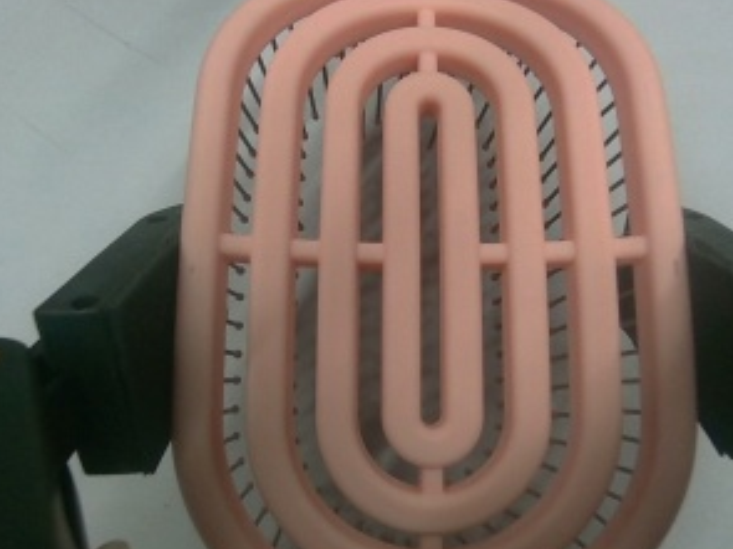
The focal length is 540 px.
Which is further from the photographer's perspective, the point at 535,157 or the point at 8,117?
the point at 8,117

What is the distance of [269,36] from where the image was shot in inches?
3.34

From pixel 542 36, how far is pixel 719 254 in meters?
0.042

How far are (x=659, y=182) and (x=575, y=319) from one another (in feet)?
0.072

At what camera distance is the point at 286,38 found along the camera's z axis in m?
0.083

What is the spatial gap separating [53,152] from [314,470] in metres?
0.097

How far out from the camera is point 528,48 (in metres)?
0.083

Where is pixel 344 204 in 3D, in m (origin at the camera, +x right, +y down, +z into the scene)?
(-0.003, -0.010, 0.077)

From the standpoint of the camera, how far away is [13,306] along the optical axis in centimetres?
12.2

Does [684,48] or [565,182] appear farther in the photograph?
[684,48]

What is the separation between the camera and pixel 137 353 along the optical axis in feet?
0.215

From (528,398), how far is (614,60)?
0.051 m

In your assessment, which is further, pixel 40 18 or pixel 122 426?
pixel 40 18

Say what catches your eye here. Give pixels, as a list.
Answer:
- brush (431, 269)

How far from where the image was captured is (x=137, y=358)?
0.214 feet

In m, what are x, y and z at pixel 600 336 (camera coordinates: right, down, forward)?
(0.031, 0.008, 0.069)

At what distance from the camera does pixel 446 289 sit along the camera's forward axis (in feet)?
0.241

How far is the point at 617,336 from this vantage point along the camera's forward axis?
0.069 meters
